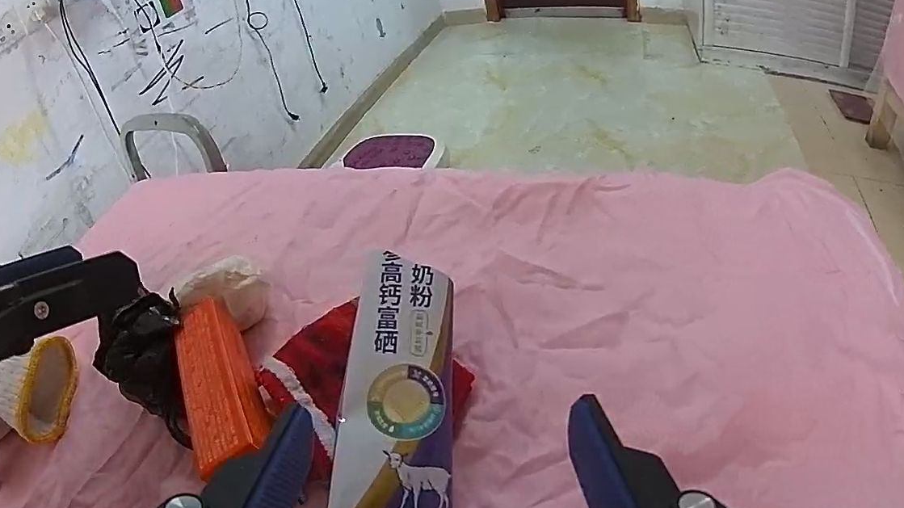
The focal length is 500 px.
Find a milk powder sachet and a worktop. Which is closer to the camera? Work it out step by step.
Milk powder sachet: at (394, 423), depth ≈ 15.7 cm
Worktop: at (595, 301), depth ≈ 20.8 cm
Comparison: 15.7 < 20.8
Closer: milk powder sachet
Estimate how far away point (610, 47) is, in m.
2.134
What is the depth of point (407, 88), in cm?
220.1
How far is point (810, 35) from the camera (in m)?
1.556
